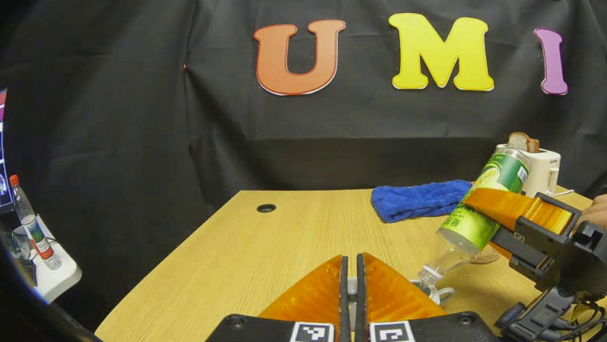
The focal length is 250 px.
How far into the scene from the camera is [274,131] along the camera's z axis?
74.4cm

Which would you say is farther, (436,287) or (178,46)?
(178,46)

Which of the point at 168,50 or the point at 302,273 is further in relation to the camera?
the point at 168,50

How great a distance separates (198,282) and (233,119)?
58.5cm

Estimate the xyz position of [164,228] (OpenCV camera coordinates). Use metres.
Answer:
(-0.473, 0.220, 0.699)

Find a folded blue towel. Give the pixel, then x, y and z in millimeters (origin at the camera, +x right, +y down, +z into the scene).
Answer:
(423, 199), at (293, 86, 546)

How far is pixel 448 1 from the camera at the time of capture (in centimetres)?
48.6

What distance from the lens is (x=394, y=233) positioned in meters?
0.46

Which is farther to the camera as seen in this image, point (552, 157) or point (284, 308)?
point (552, 157)

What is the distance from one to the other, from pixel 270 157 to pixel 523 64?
0.91m

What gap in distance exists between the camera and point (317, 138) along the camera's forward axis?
0.71 metres

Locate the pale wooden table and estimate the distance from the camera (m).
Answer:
(289, 237), 0.490 m

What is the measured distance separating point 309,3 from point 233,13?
28.1 cm

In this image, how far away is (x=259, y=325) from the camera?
70 millimetres

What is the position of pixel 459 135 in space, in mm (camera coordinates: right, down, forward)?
(453, -114, 601)

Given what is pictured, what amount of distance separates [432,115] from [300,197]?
0.47 m

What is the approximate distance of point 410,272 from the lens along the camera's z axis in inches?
12.99

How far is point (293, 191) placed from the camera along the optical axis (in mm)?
774

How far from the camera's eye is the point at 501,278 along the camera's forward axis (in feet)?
0.81
